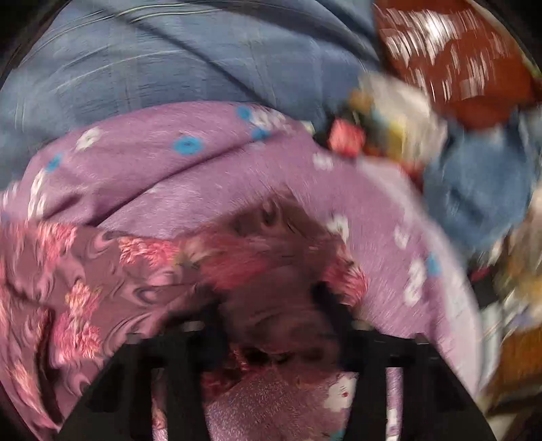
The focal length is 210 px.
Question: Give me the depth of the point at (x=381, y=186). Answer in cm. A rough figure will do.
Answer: ~19 cm

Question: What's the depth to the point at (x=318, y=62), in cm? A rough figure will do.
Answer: ~20 cm

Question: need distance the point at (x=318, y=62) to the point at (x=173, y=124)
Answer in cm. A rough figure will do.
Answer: ~20 cm

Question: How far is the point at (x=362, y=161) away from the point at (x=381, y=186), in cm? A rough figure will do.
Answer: ~4 cm

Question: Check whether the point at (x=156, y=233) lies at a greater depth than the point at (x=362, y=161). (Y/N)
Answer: N

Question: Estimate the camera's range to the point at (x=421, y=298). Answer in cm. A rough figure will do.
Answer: ~13 cm

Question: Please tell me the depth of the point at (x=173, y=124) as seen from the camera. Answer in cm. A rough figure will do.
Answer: ~14 cm

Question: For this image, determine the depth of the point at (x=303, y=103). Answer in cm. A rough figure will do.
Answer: ~24 cm

